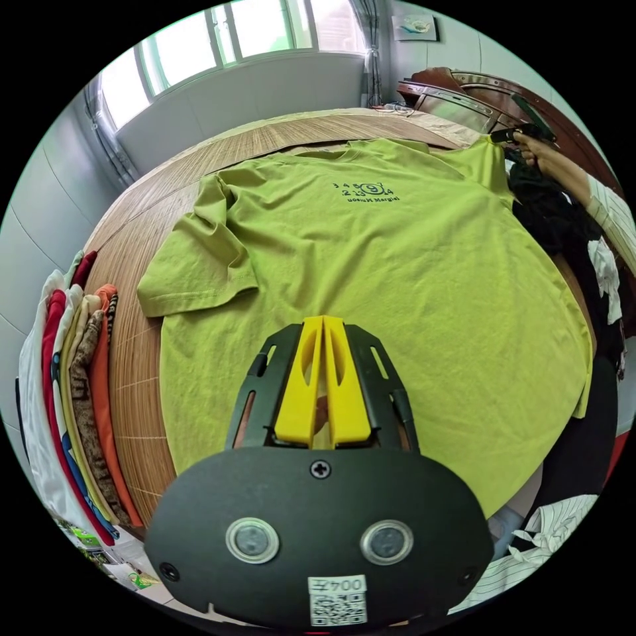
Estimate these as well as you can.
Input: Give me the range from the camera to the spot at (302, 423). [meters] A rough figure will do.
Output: 0.06 m
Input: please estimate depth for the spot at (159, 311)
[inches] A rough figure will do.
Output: 7 in
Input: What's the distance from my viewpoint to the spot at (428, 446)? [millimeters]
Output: 122 mm
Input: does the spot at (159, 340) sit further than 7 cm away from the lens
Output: Yep
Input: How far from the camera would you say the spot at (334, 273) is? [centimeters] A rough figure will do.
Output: 20 cm
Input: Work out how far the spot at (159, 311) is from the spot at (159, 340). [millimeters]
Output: 38 mm
